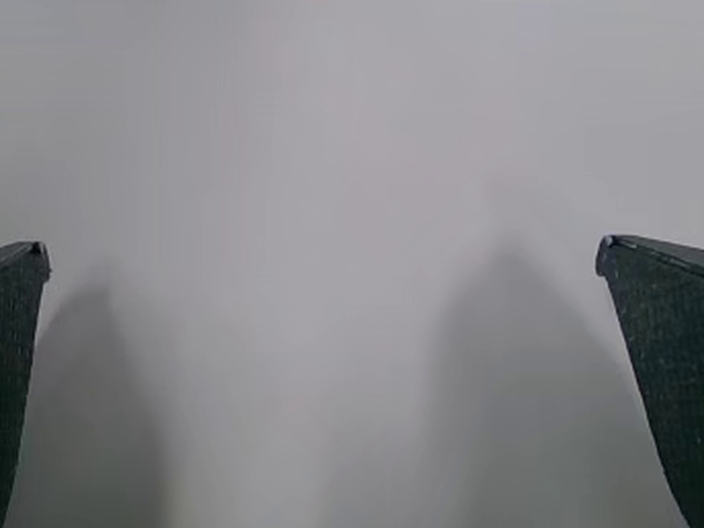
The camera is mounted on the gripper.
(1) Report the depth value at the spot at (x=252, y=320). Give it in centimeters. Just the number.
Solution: 11.7
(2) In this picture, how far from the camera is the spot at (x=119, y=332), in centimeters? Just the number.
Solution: 11.2
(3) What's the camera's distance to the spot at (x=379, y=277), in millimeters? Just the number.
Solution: 125
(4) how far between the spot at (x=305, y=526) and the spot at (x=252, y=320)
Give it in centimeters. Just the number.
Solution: 3.1
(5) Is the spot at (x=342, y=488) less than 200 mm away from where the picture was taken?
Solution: yep
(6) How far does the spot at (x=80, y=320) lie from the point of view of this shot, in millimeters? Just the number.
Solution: 112
